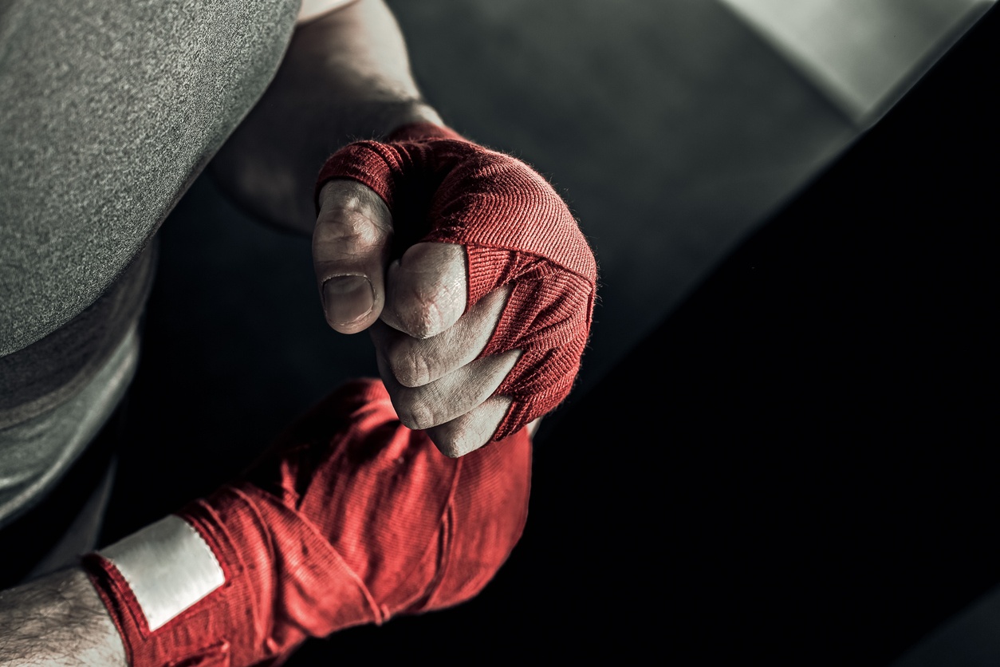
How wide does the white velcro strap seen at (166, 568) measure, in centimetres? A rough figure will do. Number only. 5
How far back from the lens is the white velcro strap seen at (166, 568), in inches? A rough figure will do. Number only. 17
